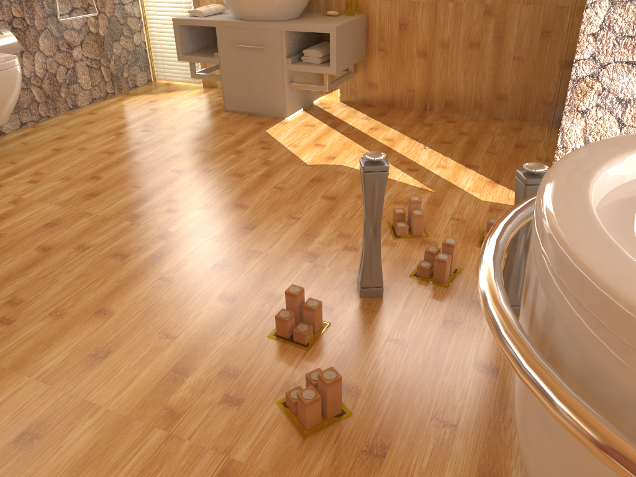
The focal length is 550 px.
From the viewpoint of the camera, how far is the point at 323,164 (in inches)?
111

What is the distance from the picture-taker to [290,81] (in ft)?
11.2

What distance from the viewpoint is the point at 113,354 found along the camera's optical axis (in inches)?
62.2

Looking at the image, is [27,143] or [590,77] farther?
[27,143]

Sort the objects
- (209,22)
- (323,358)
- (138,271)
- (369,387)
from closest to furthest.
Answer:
1. (369,387)
2. (323,358)
3. (138,271)
4. (209,22)

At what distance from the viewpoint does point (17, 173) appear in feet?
9.15

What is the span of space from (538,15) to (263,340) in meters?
2.30

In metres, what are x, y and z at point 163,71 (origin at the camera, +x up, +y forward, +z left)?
(1.36, 4.48, 1.25)

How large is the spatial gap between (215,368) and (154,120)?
7.95ft

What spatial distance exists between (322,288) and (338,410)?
55cm

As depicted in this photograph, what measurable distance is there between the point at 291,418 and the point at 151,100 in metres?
3.15

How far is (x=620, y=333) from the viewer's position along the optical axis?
615 millimetres

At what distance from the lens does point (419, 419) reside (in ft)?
4.44

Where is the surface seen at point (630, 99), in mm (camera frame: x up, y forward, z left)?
(504, 1992, -1131)

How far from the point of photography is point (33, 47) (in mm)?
3376

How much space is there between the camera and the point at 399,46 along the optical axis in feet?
11.4

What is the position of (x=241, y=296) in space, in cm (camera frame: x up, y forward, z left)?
(-19, 182, 25)

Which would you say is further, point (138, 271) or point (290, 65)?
point (290, 65)

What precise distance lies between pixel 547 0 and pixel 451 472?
2525mm

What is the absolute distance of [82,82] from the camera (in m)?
3.76

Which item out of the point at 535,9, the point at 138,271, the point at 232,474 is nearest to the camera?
the point at 232,474

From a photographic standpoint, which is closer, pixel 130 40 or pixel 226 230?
pixel 226 230

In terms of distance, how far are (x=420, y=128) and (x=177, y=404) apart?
7.80ft
